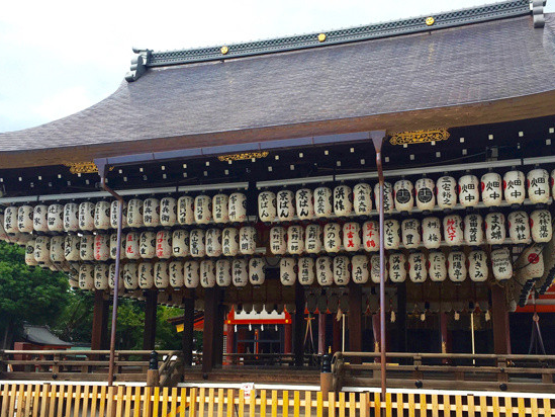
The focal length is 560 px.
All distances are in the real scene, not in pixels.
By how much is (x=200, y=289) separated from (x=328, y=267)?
4790 millimetres

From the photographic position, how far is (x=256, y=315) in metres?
21.6

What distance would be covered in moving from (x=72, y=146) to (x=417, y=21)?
1090 centimetres

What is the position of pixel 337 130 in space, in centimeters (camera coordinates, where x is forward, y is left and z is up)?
(940, -100, 131)

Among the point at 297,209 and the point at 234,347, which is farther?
the point at 234,347

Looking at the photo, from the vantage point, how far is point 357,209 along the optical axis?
10198 millimetres

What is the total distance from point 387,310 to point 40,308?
89.7ft

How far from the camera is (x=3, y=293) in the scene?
33640mm

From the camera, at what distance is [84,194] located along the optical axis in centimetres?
1229

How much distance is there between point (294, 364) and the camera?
1426 centimetres

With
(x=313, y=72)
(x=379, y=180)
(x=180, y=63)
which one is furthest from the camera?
(x=180, y=63)

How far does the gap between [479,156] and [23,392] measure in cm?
949

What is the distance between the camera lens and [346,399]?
9.15 meters

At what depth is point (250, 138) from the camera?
392 inches

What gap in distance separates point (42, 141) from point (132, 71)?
6.85 metres

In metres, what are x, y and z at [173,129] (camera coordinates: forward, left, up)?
(12.42, 2.28, 1.73)

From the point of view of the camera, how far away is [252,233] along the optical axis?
1143 centimetres

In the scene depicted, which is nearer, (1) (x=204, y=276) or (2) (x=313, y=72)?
(1) (x=204, y=276)

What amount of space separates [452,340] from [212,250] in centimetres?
1316

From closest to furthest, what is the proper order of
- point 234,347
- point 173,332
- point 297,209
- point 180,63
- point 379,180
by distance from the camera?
point 379,180 < point 297,209 < point 180,63 < point 234,347 < point 173,332

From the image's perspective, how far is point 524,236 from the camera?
9.74 meters

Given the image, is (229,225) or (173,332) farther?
(173,332)

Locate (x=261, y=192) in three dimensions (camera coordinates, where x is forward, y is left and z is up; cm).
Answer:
(1108, 32, 31)
